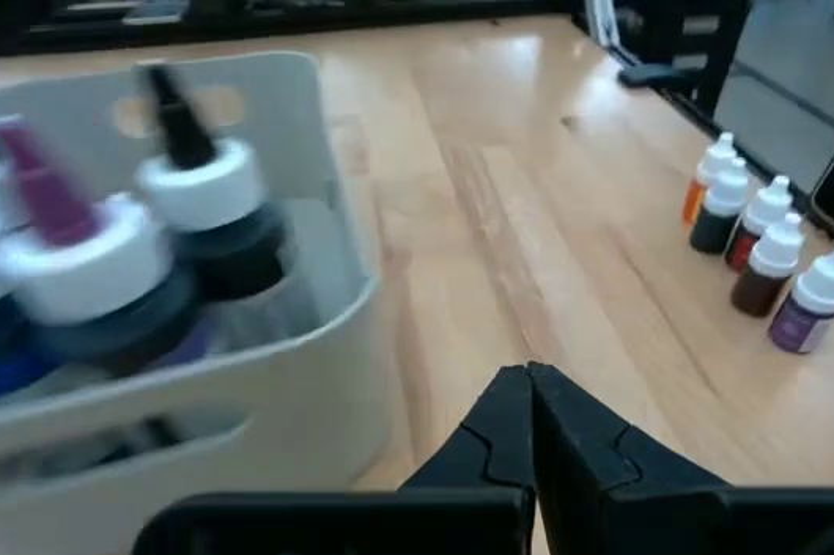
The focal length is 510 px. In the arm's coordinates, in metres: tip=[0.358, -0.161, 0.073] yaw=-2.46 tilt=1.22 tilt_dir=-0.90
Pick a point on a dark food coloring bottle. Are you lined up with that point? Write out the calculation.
Dark food coloring bottle: at (203, 183)
Going straight down, the gripper lands at: (501, 539)
Error right in the image ≈ -0.081 m
Error up in the image ≈ 0.048 m
Image right, in the arm's axes = (cos(yaw), sin(yaw)) = (cos(-2.46), sin(-2.46)) = (-0.777, -0.630)
Image up, in the arm's axes = (-sin(yaw), cos(yaw)) = (0.630, -0.777)
Move = error right × image right + error up × image up = -0.081 × (-0.777, -0.630) + 0.048 × (0.630, -0.777) = (0.093, 0.014) m
New position = tip + move = (0.358, -0.161) + (0.093, 0.014) = (0.451, -0.147) m
Distance to move = √(0.093² + 0.014²) = 0.094 m
Lined up (within 0.02 m)? 0.094 ≥ 0.02, so no
